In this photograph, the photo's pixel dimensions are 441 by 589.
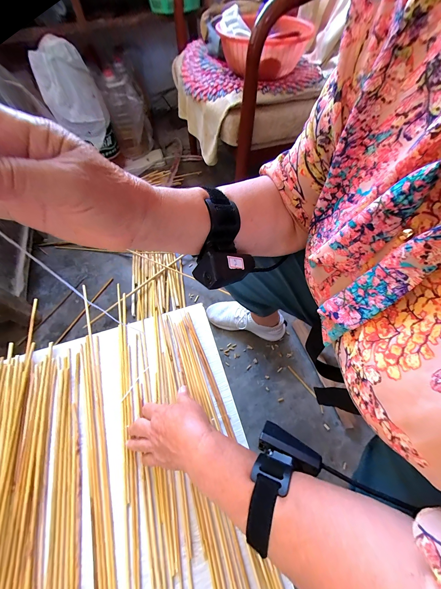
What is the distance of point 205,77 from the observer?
0.75m

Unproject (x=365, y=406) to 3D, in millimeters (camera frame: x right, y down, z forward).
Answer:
(124, 95, 193)

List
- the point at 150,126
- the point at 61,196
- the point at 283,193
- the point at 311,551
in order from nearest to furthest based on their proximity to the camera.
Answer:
1. the point at 61,196
2. the point at 311,551
3. the point at 283,193
4. the point at 150,126

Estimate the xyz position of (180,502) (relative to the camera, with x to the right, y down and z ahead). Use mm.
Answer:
(-58, 299, 325)

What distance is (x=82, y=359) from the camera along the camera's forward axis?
16.42 inches

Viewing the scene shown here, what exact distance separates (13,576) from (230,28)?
122.5cm

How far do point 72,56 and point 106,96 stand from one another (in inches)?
5.59

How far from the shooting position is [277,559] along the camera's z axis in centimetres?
18.5

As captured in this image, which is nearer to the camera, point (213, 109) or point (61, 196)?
point (61, 196)

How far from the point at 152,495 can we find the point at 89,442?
4.97 inches

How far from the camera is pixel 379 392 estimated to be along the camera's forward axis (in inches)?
6.99

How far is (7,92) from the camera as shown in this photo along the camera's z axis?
74.0cm

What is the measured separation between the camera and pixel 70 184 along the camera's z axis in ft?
0.41

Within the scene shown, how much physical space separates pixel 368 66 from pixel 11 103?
46.03 inches

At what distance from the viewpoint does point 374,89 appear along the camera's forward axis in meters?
0.16

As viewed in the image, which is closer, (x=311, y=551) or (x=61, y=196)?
(x=61, y=196)

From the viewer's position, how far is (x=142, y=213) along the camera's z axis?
0.17 meters

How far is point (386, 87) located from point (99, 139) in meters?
1.23

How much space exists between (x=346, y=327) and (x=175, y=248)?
0.18 metres

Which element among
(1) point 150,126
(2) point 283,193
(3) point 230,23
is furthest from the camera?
(1) point 150,126

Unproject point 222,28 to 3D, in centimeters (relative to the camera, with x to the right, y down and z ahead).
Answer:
(0.5, -76.6, 65.0)

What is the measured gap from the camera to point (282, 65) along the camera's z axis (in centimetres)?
64.8

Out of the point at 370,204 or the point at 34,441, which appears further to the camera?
the point at 34,441
